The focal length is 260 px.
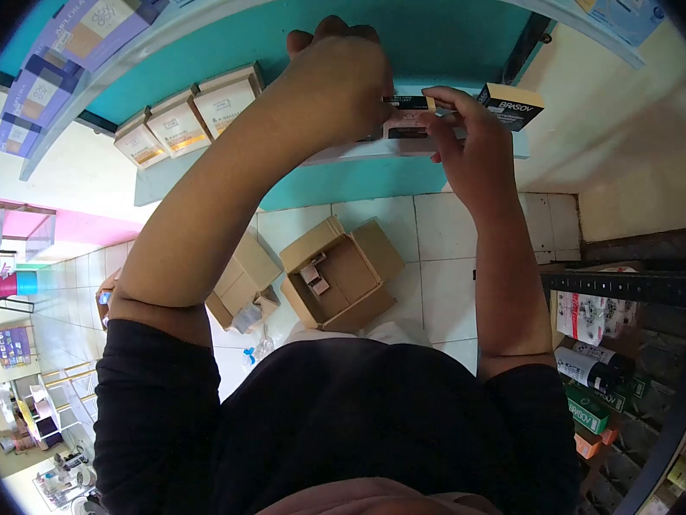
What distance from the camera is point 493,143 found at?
19.3 centimetres

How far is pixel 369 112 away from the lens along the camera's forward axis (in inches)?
6.31

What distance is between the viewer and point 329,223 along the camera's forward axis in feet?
2.930

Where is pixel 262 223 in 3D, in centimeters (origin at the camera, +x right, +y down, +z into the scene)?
(-31.9, -13.4, 100.9)

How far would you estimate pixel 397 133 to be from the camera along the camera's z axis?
27.7 centimetres

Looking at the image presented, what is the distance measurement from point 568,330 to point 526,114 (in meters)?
0.390

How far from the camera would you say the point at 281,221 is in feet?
3.235

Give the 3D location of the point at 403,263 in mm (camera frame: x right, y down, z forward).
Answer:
(207, 21, 884)

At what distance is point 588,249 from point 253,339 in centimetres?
149.2

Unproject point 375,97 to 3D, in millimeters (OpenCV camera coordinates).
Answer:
(22, -110, 157)

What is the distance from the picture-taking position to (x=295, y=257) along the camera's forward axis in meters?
0.889

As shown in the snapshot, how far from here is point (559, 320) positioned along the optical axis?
37.2cm

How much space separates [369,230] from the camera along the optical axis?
2.854 ft

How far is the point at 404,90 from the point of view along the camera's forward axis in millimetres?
286
